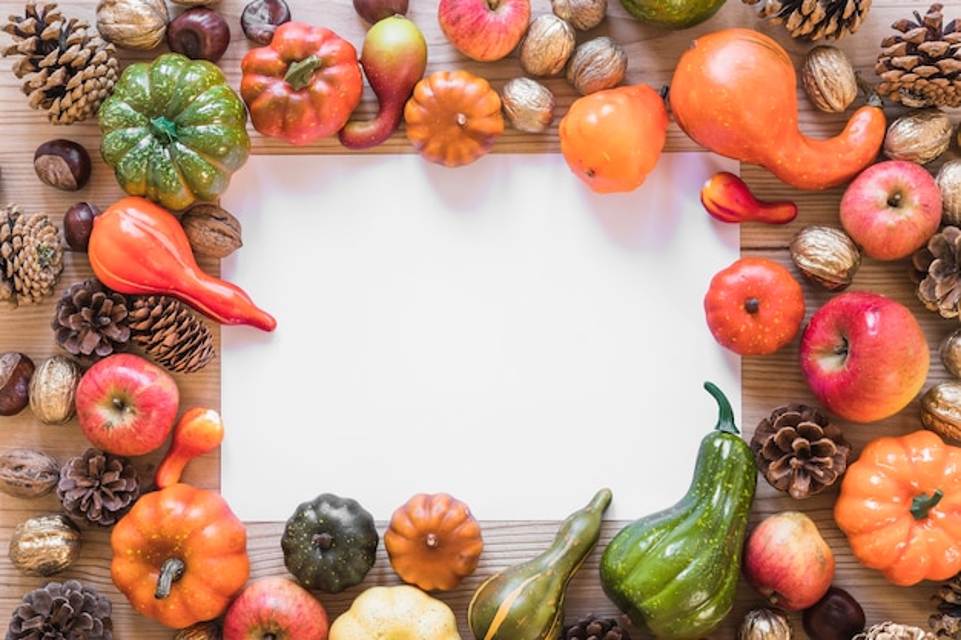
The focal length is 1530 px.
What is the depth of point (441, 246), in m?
0.891
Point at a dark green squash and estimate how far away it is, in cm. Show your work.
Position in the image: (330, 542)
Opposite edges: (303, 583), (358, 502)
Apparent size = sqrt((358 - 303)^2 + (583 - 502)^2) = 98 px
True size ≈ 5.5 cm
Depth = focal length * true size / apparent size = 1530 * 5.5 / 98 = 85.9 cm
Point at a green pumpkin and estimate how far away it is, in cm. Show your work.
Position in the image: (174, 131)
Opposite edges: (134, 63), (214, 198)
Apparent size = sqrt((214 - 134)^2 + (198 - 63)^2) = 157 px
True size ≈ 8.7 cm
Depth = focal length * true size / apparent size = 1530 * 8.7 / 157 = 84.8 cm
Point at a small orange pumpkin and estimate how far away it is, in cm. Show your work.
Position in the image: (180, 556)
Opposite edges: (175, 628), (183, 484)
Apparent size = sqrt((183 - 175)^2 + (628 - 484)^2) = 144 px
True size ≈ 8.1 cm
Depth = focal length * true size / apparent size = 1530 * 8.1 / 144 = 86.1 cm
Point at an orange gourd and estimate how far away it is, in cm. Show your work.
Position in the image: (765, 111)
Opposite edges: (677, 63), (863, 168)
Apparent size = sqrt((863 - 677)^2 + (168 - 63)^2) = 214 px
True size ≈ 11.9 cm
Depth = focal length * true size / apparent size = 1530 * 11.9 / 214 = 85.1 cm
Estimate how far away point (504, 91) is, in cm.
87.6
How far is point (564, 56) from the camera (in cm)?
86.9
